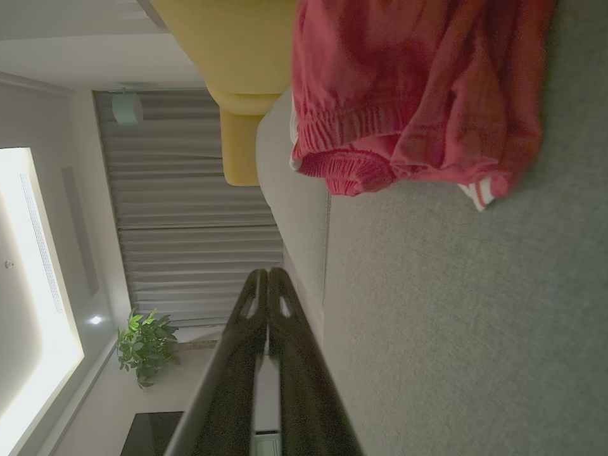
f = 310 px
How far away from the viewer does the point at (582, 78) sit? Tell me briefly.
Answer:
The camera is 0.12m from the point at (582, 78).
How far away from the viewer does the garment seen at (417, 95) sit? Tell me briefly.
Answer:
The camera is 0.15m from the garment seen at (417, 95).
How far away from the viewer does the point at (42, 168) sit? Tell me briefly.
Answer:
The camera is 2.65m from the point at (42, 168).
